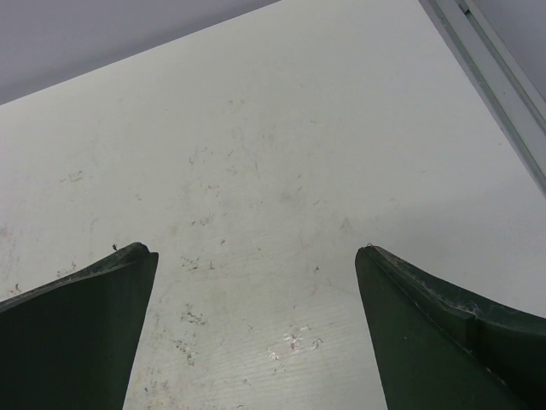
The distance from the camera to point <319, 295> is 35.3 cm.
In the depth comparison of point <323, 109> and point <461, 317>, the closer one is point <461, 317>.
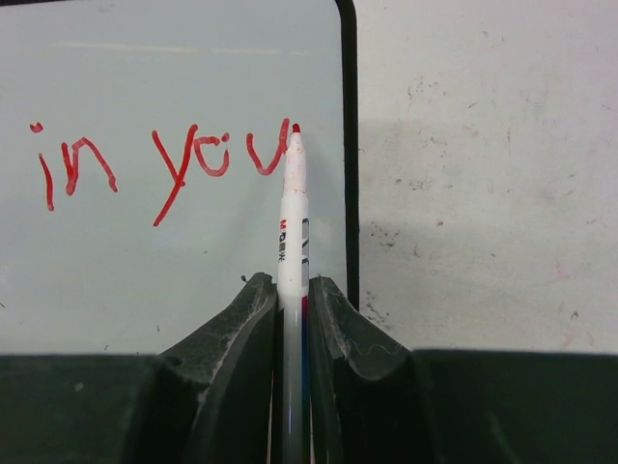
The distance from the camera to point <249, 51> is 16.5 cm.
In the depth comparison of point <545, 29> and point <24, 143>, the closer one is point <24, 143>.
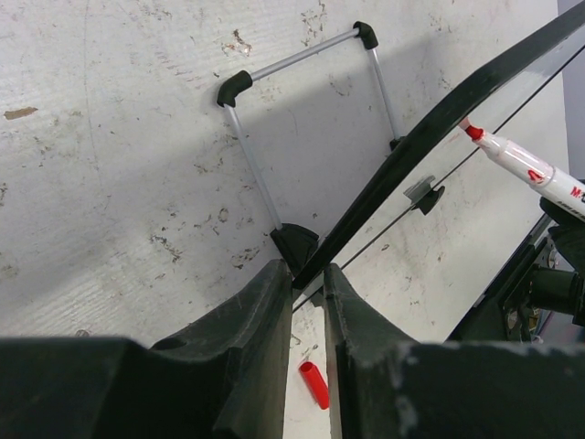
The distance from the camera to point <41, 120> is 18.8 cm.
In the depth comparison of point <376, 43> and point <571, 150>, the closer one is point <376, 43>.
